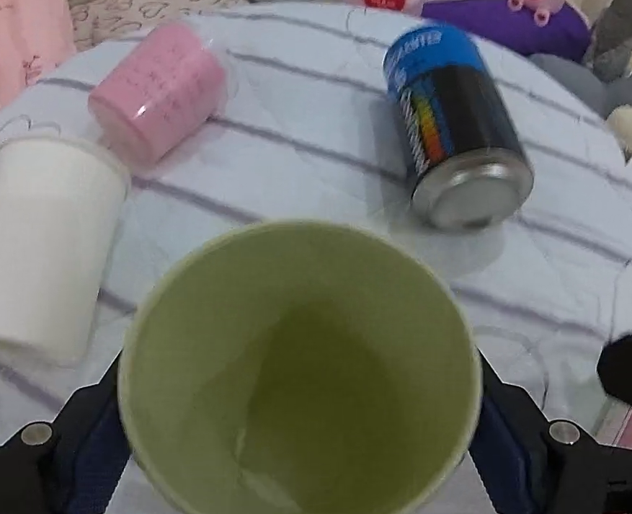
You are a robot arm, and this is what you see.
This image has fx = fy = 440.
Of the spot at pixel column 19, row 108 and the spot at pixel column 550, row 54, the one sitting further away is the spot at pixel column 550, row 54.
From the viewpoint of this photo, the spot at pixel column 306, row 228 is eleven centimetres away.
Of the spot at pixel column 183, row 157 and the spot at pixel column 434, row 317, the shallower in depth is the spot at pixel column 434, row 317.
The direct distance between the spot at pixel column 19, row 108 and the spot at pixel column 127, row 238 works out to sixteen centimetres.
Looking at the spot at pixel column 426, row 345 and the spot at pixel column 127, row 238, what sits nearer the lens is the spot at pixel column 426, row 345.
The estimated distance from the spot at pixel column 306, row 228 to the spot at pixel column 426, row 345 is four centimetres.
